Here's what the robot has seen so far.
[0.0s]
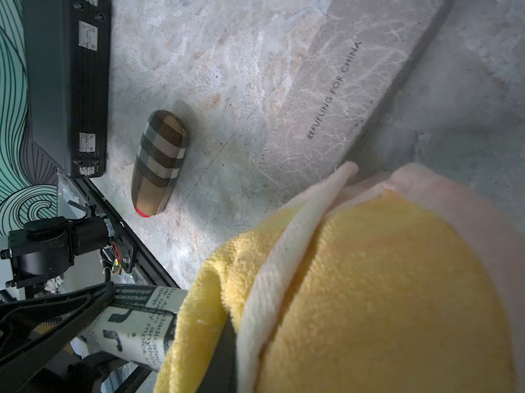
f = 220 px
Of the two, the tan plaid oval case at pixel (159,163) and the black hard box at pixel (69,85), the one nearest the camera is the tan plaid oval case.
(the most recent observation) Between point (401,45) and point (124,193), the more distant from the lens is point (124,193).
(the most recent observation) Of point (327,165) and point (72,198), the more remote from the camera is point (72,198).
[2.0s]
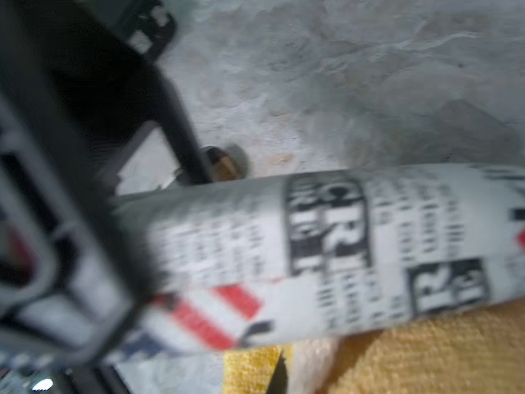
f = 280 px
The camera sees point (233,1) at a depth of 17 in.
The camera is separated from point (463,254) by 2 in.
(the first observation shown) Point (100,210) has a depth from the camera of 19 in.
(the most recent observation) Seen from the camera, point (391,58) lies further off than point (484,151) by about 4 in.
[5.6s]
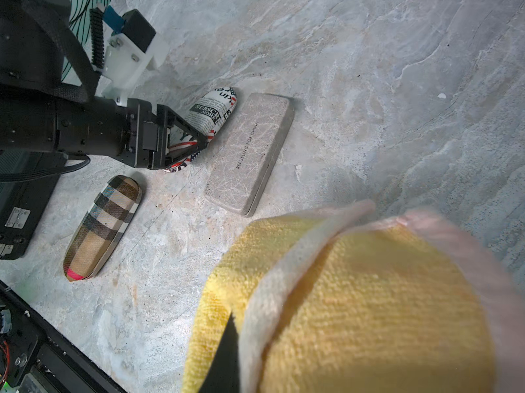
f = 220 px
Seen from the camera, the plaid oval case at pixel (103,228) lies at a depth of 13 in.
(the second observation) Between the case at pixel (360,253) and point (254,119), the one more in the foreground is the case at pixel (360,253).
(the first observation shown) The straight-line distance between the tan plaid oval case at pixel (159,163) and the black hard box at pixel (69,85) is 9 in.
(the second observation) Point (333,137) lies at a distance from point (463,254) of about 11 in.
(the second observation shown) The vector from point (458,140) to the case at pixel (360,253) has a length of 9 in.
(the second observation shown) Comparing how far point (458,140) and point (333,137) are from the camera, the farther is point (333,137).
